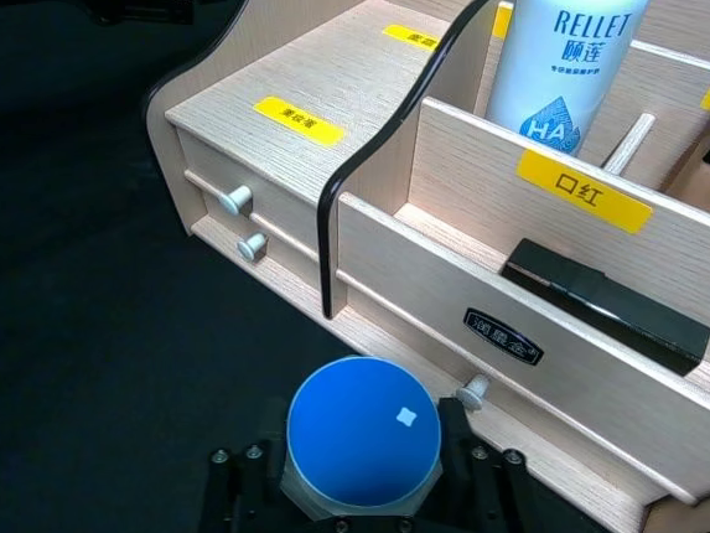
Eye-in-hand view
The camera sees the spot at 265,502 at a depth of 12.4 cm.
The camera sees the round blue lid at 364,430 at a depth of 16.9 cm.
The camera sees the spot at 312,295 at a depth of 26.3 cm.
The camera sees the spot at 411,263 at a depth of 18.7 cm.
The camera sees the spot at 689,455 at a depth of 15.6 cm.
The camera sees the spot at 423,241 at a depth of 17.8 cm.
